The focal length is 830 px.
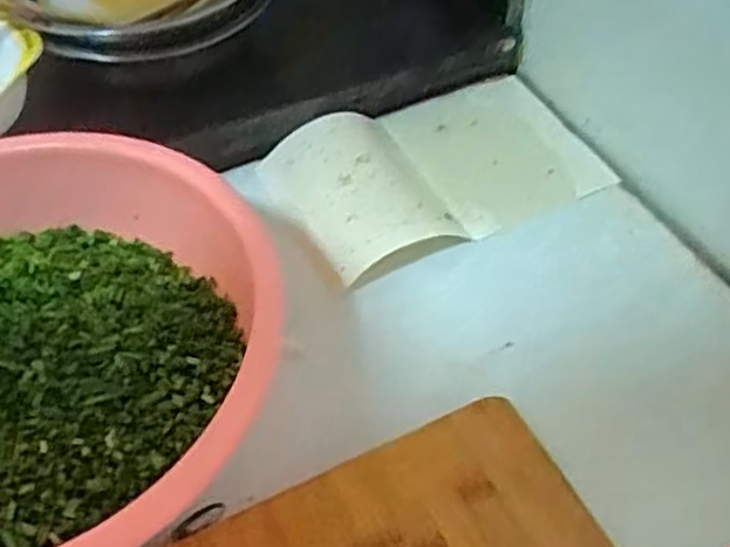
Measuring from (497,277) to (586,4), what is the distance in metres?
0.20

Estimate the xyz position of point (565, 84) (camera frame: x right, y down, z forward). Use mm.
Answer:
(156, -147, 647)

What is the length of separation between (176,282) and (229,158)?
5.75 inches

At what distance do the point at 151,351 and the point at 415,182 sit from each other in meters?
0.23

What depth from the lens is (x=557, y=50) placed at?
635 millimetres

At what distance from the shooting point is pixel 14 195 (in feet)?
1.75

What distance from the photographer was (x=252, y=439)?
0.51 metres

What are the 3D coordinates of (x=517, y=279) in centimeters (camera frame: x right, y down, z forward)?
(10.2, 0.4, 55.8)

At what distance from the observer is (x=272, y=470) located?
0.50 m

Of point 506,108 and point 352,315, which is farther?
point 506,108

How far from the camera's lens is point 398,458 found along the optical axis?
1.473 feet

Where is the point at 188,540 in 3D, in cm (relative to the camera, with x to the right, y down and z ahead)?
(-9.2, 13.9, 43.0)

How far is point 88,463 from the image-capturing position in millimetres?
425

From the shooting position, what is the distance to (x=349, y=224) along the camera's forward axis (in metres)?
0.56

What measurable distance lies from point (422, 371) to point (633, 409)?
13.5cm

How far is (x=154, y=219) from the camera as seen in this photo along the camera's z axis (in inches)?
20.48

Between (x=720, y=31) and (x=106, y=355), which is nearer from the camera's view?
(x=106, y=355)

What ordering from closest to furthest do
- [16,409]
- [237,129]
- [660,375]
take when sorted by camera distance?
[16,409]
[660,375]
[237,129]

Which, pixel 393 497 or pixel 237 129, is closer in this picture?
pixel 393 497

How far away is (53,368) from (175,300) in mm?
81

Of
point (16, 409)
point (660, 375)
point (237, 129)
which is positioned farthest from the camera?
point (237, 129)

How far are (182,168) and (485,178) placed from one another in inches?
8.64

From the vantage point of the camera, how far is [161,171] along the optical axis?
19.88 inches
